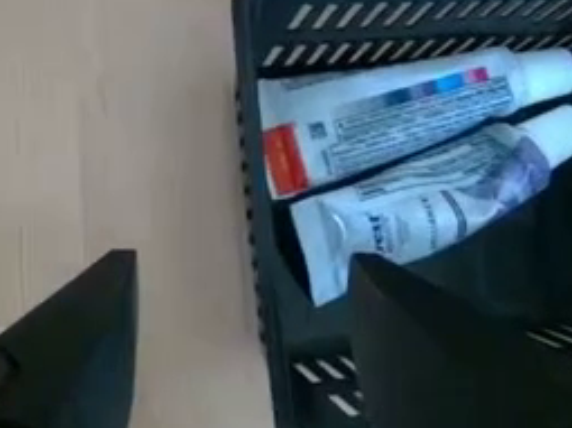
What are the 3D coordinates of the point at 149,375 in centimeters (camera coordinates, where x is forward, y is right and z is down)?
(21.1, -4.0, 4.7)

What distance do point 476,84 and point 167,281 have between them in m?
0.109

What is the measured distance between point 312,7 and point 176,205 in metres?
0.071

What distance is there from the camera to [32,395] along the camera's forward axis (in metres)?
0.062

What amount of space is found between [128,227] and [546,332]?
134mm

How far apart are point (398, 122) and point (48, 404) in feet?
0.572

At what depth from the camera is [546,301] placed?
0.834 feet

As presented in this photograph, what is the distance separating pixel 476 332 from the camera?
8.2cm

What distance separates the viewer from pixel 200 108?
22.0cm

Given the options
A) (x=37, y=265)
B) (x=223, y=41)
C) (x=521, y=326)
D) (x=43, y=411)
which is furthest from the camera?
(x=521, y=326)

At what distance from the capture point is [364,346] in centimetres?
10.3

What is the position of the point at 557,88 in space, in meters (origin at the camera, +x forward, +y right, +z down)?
(0.234, 0.082, -0.039)

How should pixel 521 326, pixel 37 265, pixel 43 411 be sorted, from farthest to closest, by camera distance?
pixel 521 326 → pixel 37 265 → pixel 43 411

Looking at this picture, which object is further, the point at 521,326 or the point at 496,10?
the point at 521,326

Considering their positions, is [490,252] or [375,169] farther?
[490,252]

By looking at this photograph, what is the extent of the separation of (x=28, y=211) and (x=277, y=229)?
7.4 cm

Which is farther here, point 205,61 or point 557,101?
point 557,101

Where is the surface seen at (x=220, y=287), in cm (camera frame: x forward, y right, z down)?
(21.9, -2.0, 2.2)

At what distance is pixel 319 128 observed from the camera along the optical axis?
0.218 meters

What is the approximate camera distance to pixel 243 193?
8.78 inches

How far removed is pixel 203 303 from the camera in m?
0.217

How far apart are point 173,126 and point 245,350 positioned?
71 millimetres

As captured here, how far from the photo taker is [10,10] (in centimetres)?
20.1
